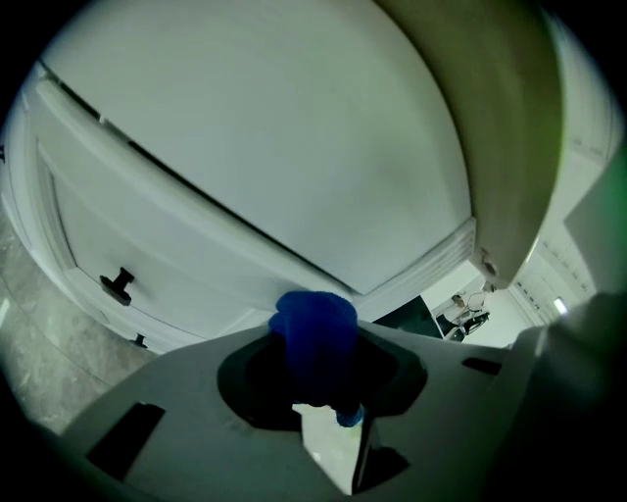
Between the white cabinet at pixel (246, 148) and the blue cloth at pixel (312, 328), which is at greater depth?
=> The blue cloth is more distant.
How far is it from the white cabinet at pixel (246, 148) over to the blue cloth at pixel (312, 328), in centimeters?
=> About 7.5 cm, straight-line.
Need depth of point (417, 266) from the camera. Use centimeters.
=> I'd estimate 8.2 cm.
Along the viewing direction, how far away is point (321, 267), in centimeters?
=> Point (321, 267) sits about 7.4 cm away.
